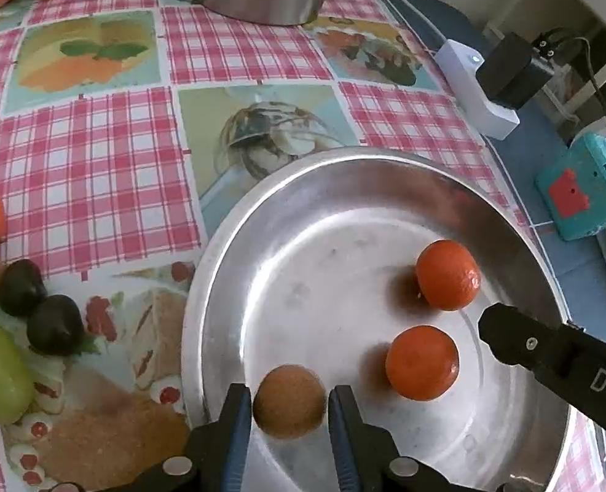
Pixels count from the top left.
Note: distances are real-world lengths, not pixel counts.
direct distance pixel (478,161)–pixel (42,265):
12.6 in
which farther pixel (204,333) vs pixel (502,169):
Pixel (502,169)
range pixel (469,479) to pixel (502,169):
10.1 in
